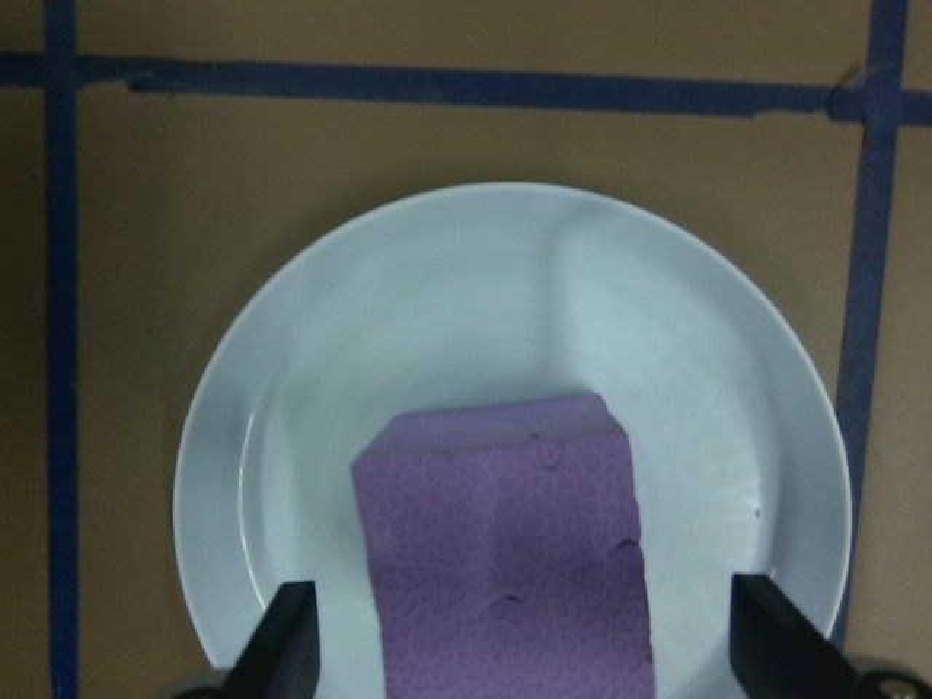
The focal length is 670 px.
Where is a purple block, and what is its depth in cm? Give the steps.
Pixel: (501, 554)
Edges: (369, 574), (640, 543)
Size in the image = √((640 - 369)² + (574 - 543)²) = 273 px
Physical size ≈ 6.6 cm
Depth = focal length × physical size / size in the image = 670 × 6.6 / 273 = 16.2 cm
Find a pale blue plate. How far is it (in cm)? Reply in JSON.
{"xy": [293, 377], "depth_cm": 21.6}
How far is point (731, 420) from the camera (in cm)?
21.3
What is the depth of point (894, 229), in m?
0.212
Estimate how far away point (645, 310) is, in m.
0.211
